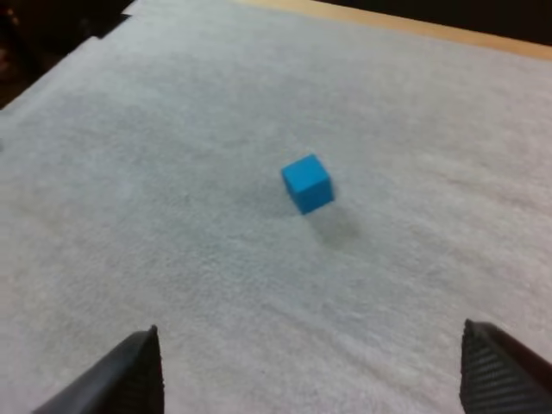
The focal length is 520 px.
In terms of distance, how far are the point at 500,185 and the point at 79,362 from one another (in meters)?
0.46

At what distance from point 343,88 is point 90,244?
371mm

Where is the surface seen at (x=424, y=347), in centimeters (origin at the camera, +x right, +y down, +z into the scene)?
(12.4, 11.5, 46.0)

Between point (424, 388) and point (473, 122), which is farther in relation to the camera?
point (473, 122)

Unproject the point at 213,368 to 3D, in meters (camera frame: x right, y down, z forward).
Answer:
(-0.062, 0.140, 0.479)

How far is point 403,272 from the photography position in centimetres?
50.8

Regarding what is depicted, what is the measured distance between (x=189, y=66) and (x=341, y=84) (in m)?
0.24

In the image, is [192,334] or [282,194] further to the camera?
[282,194]

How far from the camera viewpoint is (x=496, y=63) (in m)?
0.67

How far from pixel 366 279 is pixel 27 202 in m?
0.43

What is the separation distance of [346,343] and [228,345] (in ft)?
0.36

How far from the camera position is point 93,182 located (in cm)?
65.8

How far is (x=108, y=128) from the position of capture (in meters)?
0.72

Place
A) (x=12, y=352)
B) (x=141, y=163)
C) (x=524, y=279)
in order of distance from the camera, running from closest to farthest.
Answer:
(x=524, y=279), (x=12, y=352), (x=141, y=163)

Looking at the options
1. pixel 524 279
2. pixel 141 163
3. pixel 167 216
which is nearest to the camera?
pixel 524 279

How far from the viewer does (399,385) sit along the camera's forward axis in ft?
1.46

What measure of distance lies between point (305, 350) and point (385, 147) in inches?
10.45

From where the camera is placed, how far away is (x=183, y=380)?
476mm

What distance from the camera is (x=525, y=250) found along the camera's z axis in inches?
19.75

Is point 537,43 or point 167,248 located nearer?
point 167,248

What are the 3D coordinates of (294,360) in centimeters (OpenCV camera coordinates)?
(1.1, 13.0, 47.1)

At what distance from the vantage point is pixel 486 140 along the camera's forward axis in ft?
1.95

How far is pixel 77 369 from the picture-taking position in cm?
50.1
